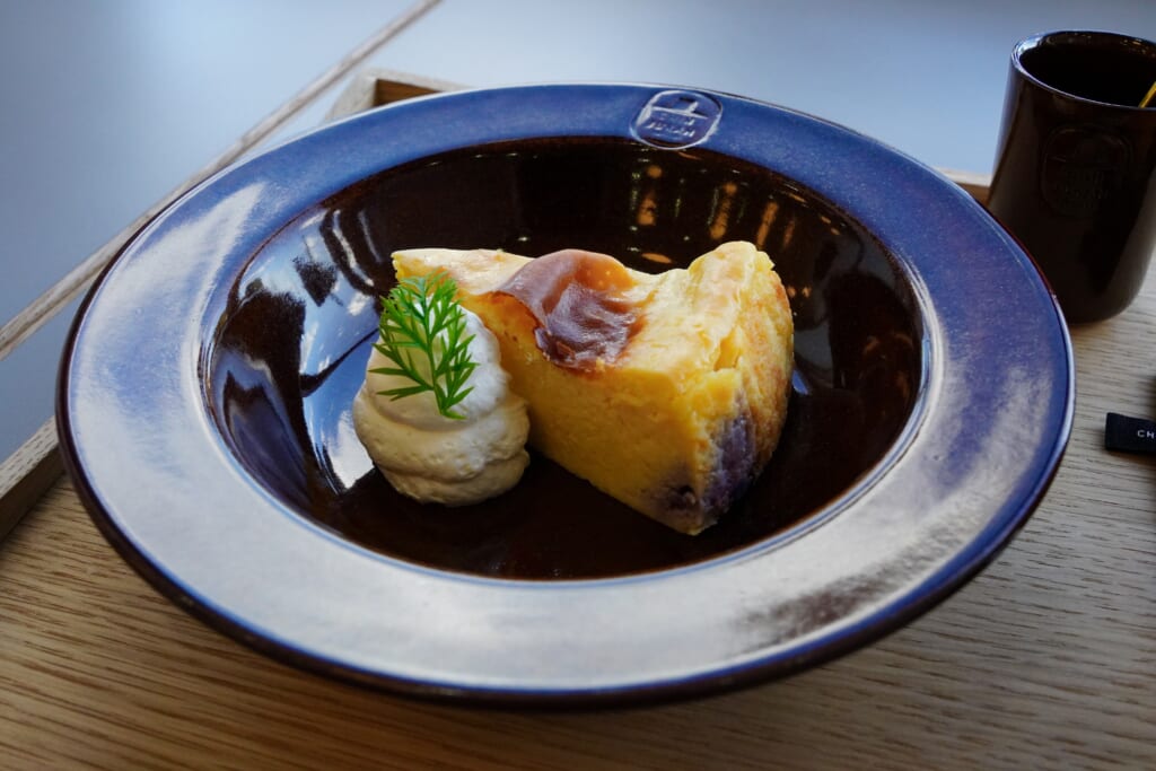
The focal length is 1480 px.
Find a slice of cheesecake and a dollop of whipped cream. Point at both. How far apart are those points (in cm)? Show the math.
Slice of cheesecake: at (639, 367), depth ≈ 33.5 cm
Dollop of whipped cream: at (441, 438), depth ≈ 34.5 cm
Offset across the image ≈ 4.9 cm
Depth offset = 34.5 - 33.5 = 1.0 cm
Total distance = √(offset across the image² + depth offset²) = √(4.9² + 1.0²) = 5.0 cm
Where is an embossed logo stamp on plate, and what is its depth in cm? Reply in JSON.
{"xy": [677, 119], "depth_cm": 42.2}
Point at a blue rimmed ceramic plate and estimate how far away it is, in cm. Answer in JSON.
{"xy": [565, 557], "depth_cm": 34.2}
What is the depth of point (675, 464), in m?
0.339
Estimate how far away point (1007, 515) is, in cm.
28.6
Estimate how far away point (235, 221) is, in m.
0.379
